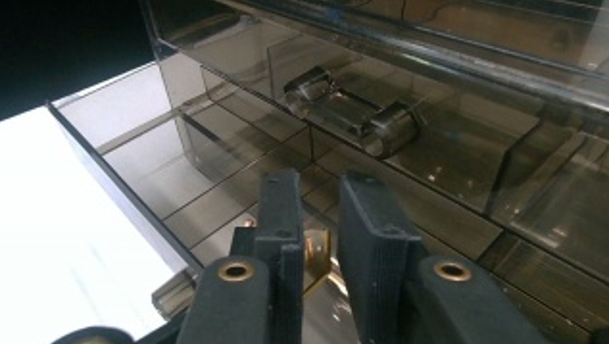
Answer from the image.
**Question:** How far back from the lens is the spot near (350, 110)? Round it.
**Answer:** I'd say 4 inches.

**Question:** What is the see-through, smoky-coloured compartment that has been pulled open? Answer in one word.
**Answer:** Drawer

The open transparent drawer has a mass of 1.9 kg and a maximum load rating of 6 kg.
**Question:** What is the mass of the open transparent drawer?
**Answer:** 1.9 kg

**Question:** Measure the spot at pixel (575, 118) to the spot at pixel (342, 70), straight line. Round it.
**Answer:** The distance is about 2 inches.

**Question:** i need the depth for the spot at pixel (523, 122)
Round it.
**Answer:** About 3 inches.

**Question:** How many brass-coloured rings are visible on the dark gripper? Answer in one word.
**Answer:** Two

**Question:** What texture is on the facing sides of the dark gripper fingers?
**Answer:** Fine ridges

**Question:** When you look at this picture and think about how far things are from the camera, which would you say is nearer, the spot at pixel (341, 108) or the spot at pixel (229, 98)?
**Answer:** It's the spot at pixel (341, 108).

